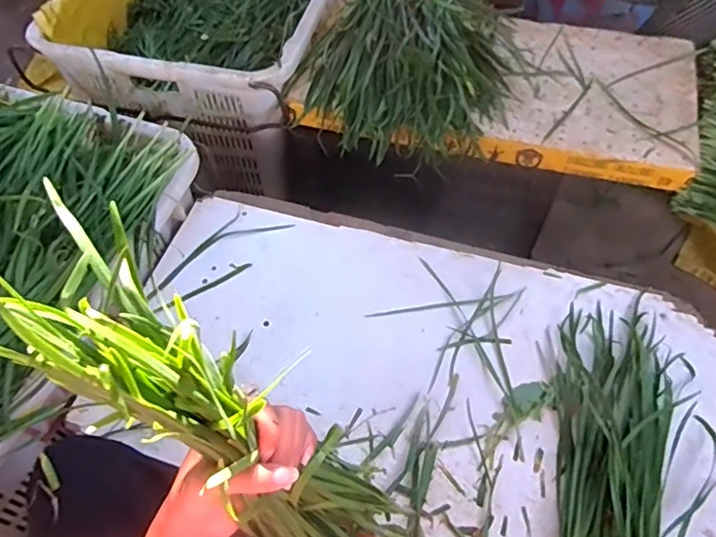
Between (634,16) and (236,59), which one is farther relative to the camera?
(634,16)

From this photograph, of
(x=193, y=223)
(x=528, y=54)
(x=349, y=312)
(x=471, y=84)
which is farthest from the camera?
(x=528, y=54)

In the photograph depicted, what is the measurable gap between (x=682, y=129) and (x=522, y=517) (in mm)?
629

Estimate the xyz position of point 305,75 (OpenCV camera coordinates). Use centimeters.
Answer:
(-8.8, -31.6, 94.6)

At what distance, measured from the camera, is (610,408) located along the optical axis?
2.043 feet

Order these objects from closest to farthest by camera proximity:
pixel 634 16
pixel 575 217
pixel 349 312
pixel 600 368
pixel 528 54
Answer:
pixel 600 368, pixel 349 312, pixel 528 54, pixel 575 217, pixel 634 16

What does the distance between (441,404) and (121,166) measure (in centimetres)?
50.8

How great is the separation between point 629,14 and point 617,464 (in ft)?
3.801

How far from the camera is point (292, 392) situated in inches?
25.92

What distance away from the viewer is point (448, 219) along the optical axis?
3.370 ft

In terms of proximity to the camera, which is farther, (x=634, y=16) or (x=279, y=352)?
(x=634, y=16)

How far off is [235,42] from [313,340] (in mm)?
673

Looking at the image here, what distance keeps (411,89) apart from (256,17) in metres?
0.429

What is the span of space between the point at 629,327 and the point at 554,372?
0.378ft

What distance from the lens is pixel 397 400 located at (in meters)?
0.655

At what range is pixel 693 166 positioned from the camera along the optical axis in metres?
0.823

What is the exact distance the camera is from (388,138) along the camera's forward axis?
88.5 cm

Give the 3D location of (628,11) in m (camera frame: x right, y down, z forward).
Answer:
(0.618, -0.587, 1.346)

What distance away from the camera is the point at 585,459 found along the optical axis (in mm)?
599

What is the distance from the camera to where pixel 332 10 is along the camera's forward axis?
107.2 centimetres

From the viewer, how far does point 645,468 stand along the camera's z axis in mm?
584

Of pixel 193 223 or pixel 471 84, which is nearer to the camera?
pixel 193 223

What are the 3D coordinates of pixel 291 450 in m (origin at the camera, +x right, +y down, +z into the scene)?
(-0.040, 0.108, 0.334)
